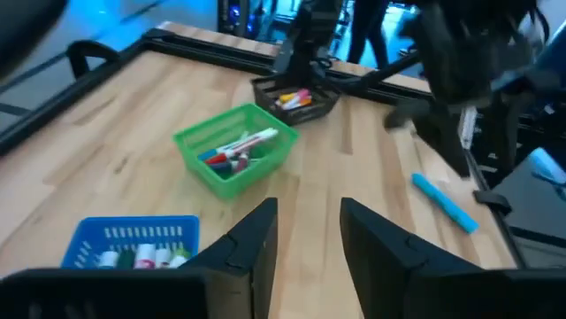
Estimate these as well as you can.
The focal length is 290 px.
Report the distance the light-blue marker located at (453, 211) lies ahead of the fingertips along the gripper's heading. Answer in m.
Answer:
approximately 0.288 metres
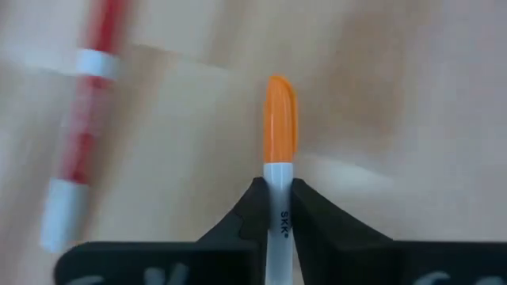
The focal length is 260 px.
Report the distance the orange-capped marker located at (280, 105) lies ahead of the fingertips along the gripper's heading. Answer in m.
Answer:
approximately 0.012 metres
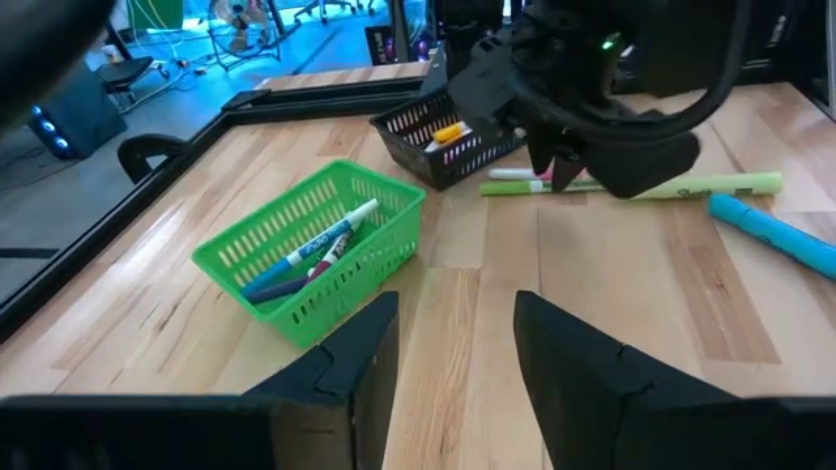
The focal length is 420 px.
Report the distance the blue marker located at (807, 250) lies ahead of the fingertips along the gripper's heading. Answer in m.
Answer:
approximately 0.164 metres
